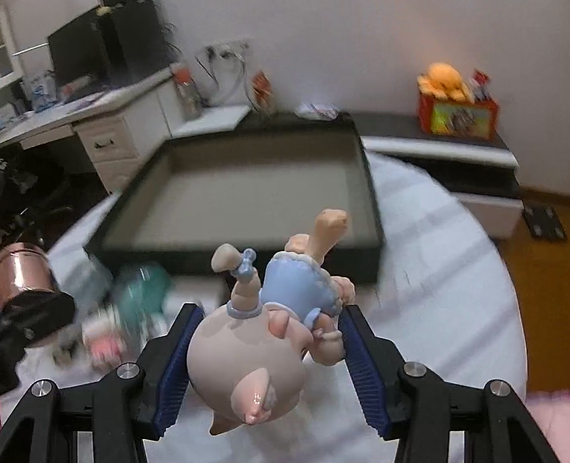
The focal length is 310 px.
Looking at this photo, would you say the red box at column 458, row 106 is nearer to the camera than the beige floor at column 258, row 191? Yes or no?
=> No.
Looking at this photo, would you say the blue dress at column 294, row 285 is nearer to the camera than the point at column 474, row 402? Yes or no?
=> No.
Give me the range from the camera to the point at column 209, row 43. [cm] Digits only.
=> 124.3
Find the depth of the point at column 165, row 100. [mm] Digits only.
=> 1230
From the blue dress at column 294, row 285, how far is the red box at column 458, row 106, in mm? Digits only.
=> 1206
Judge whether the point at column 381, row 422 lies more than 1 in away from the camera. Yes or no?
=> Yes.
